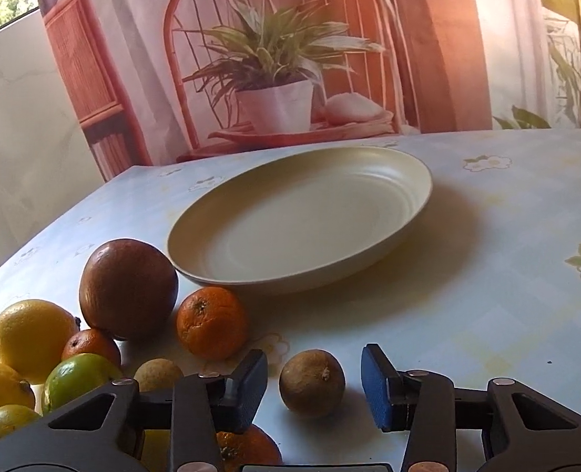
the spot at pixel column 456, row 305 depth value - 18.4 centimeters
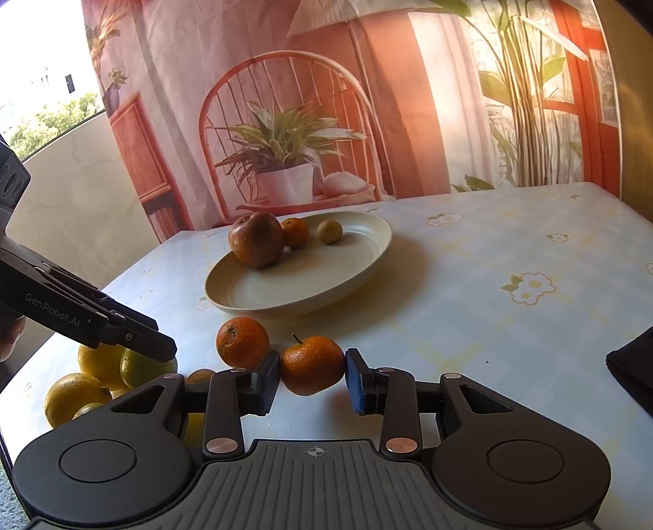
the spot at pixel column 304, row 60 depth value - 45.0 centimeters
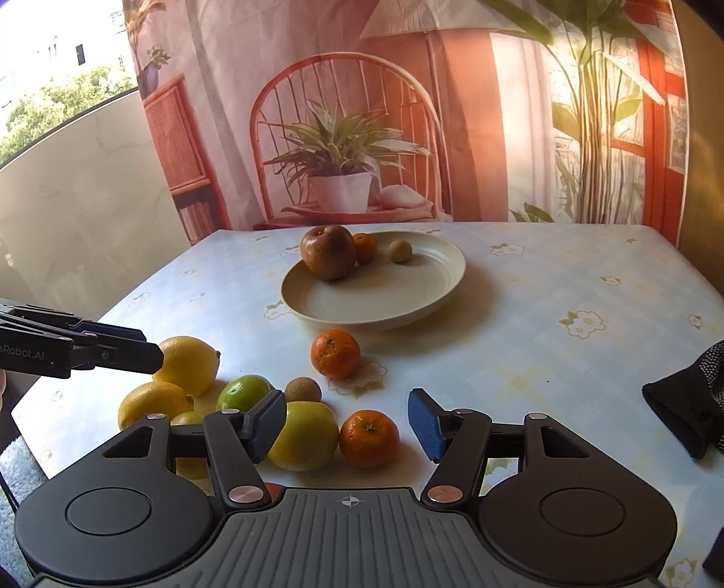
the spot at pixel column 75, row 451 depth value - 23.4 centimeters
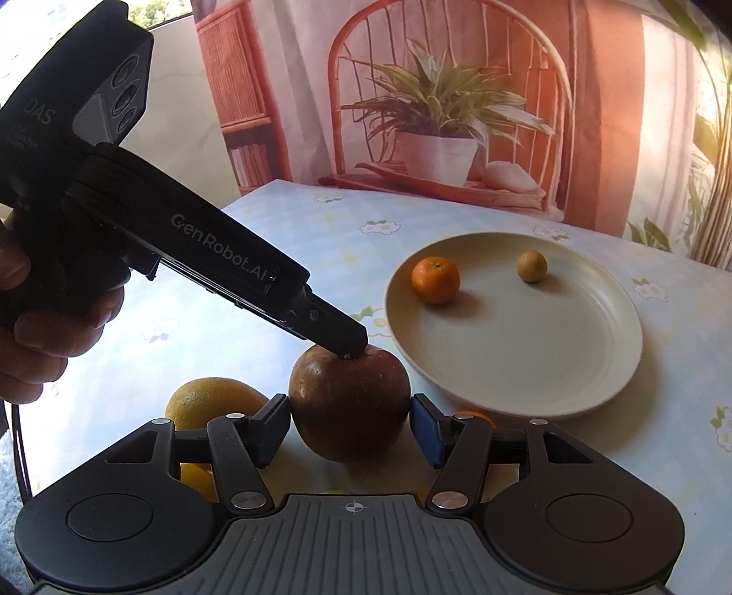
the spot at pixel column 271, row 316 depth value - 11.1 centimeters
